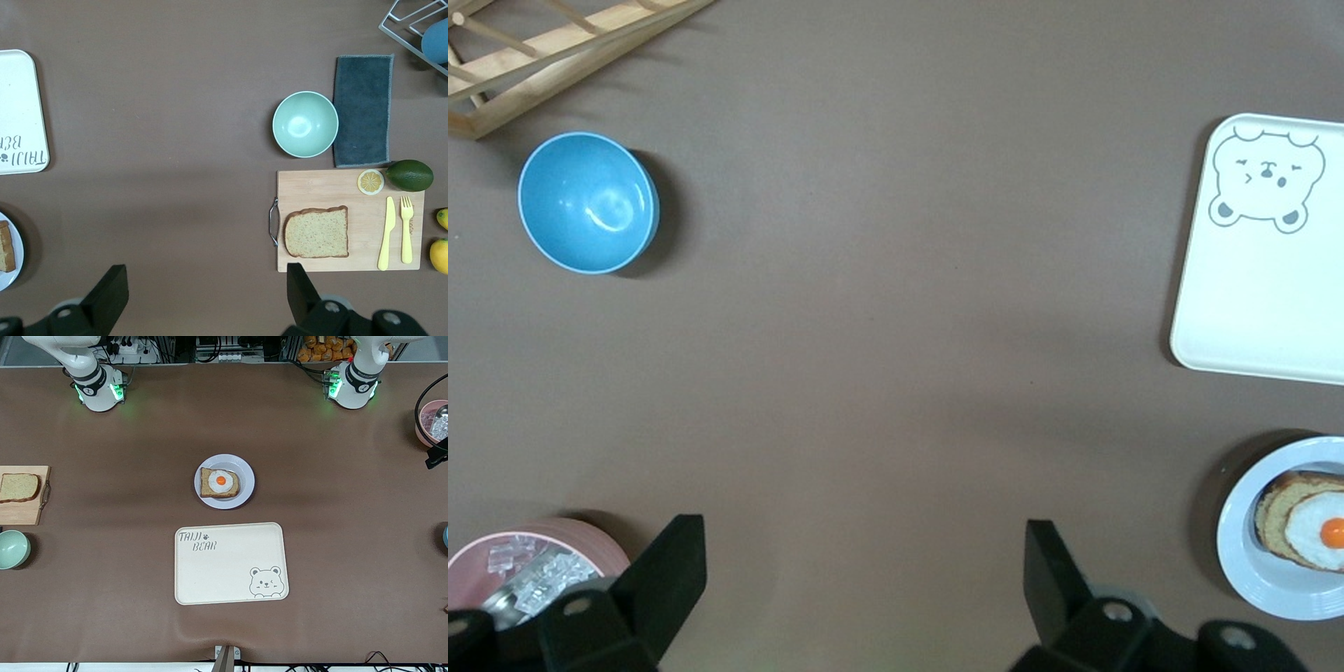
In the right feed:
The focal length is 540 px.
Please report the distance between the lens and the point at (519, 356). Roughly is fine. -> 0.60 m from the camera.
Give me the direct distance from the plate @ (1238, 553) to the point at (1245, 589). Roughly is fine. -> About 0.04 m apart.
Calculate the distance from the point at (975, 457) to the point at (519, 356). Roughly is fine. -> 0.52 m or so.
